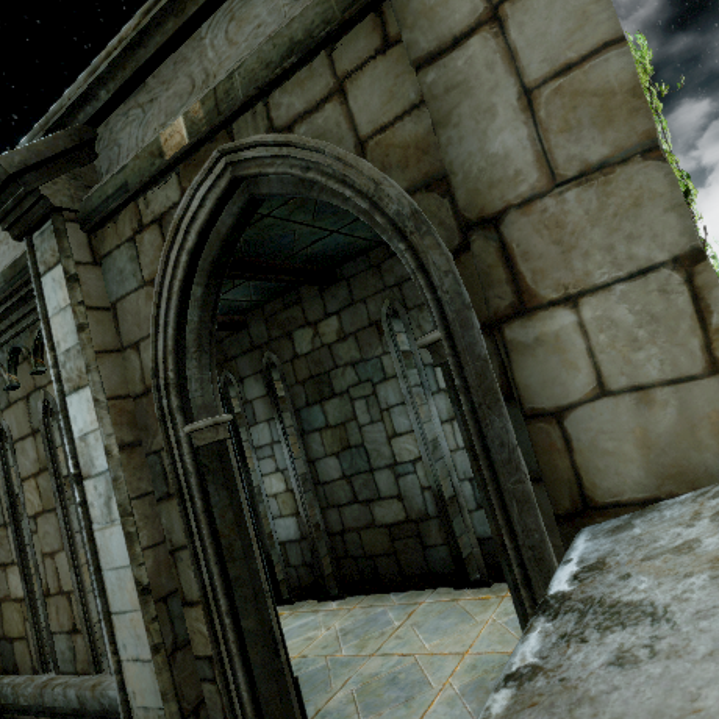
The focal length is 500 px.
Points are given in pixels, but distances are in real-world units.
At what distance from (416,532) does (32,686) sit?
3.99 meters

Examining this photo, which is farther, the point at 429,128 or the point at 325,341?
the point at 325,341

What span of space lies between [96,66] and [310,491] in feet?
18.5

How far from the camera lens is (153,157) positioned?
3.33m

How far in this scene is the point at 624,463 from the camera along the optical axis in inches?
61.3

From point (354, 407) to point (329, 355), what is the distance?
79cm

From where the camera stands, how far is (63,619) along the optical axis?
5030mm

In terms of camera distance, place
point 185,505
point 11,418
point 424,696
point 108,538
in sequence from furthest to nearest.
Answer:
point 11,418 → point 424,696 → point 108,538 → point 185,505

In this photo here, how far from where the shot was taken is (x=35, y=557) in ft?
17.2

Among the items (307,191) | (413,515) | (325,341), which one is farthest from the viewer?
(325,341)

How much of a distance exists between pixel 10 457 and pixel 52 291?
2.53 m

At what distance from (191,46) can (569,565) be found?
3748 mm

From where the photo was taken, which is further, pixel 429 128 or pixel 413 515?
pixel 413 515

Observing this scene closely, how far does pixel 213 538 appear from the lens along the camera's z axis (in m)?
3.31

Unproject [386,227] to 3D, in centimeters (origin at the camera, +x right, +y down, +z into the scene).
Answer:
(14, -64, 238)

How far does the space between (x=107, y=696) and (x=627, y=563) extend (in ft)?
15.1

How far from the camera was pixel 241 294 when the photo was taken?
22.1 feet

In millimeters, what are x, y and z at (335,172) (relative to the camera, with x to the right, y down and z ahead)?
(-113, -962, 2560)

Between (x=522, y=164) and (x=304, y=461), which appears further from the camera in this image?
(x=304, y=461)

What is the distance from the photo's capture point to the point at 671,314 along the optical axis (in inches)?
56.8

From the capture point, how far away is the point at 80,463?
152 inches

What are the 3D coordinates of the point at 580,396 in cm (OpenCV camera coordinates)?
(75, 12, 162)

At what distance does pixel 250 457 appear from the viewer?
8100 mm
